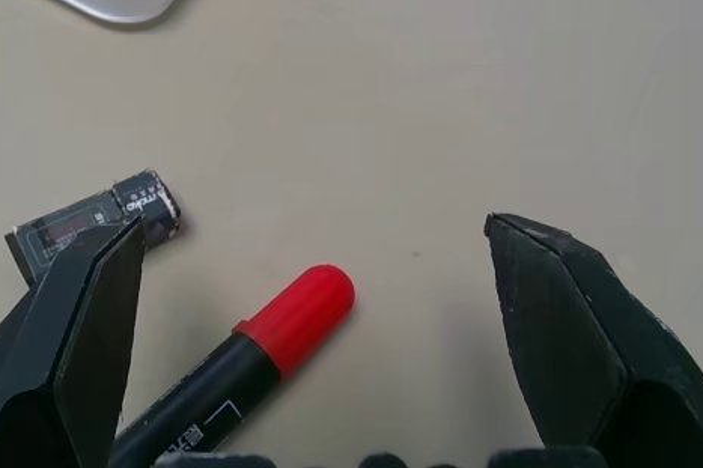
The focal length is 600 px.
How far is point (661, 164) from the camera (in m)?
0.217
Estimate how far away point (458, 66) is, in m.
0.215
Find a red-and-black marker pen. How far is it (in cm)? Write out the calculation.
Location: (267, 346)
Edge pixels: (170, 390), (221, 441)
Apparent size = √((221 - 170)² + (441 - 390)²) = 72 px
Physical size ≈ 1.7 cm
Depth = focal length × physical size / apparent size = 600 × 1.7 / 72 = 14.2 cm
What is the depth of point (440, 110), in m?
0.206
